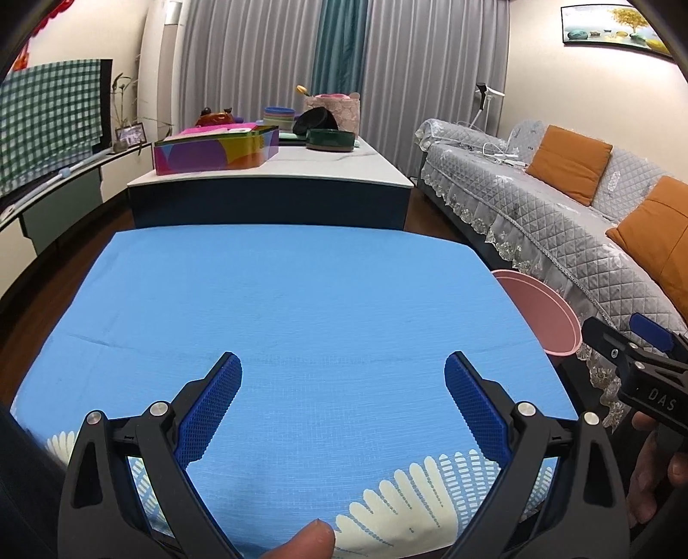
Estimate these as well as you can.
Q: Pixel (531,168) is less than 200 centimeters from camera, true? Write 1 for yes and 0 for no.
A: 1
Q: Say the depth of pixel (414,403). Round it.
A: 22 centimeters
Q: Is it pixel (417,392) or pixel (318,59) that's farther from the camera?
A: pixel (318,59)
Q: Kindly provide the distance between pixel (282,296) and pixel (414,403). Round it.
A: 20 centimeters
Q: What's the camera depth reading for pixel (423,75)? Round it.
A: 168 centimeters
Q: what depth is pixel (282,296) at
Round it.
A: 32 centimeters
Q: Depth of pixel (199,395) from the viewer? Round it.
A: 7 centimeters
